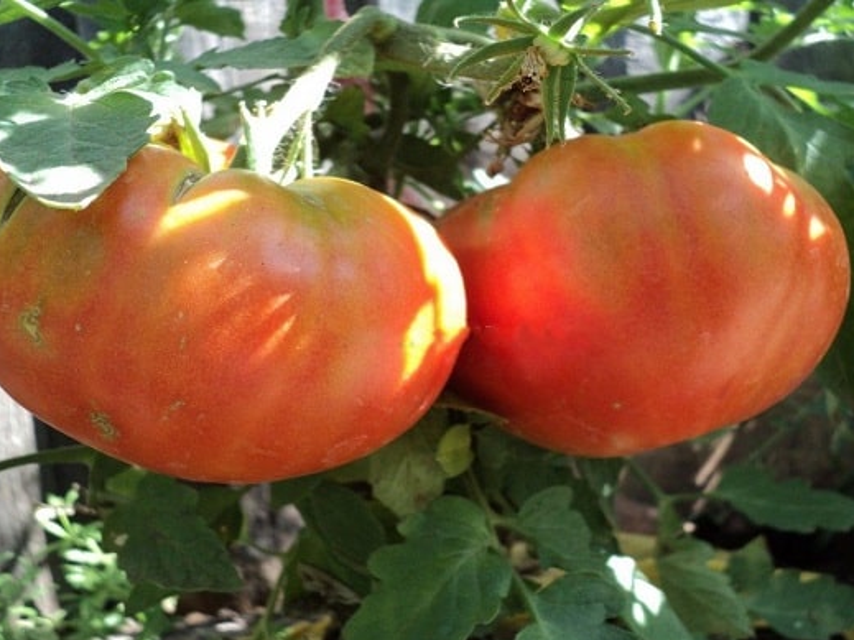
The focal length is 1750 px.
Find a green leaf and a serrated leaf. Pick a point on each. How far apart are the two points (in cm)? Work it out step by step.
Green leaf: pixel (292, 53), depth ≈ 46.7 cm
Serrated leaf: pixel (64, 142), depth ≈ 38.6 cm
Gap across the image ≈ 5.4 cm
Depth gap = 46.7 - 38.6 = 8.1 cm
Total distance = √(gap across the image² + depth gap²) = √(5.4² + 8.1²) = 9.7 cm
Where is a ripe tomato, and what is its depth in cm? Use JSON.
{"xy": [644, 288], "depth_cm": 44.0}
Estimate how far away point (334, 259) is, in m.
0.41
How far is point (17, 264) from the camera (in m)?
0.40
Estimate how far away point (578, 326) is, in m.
0.44
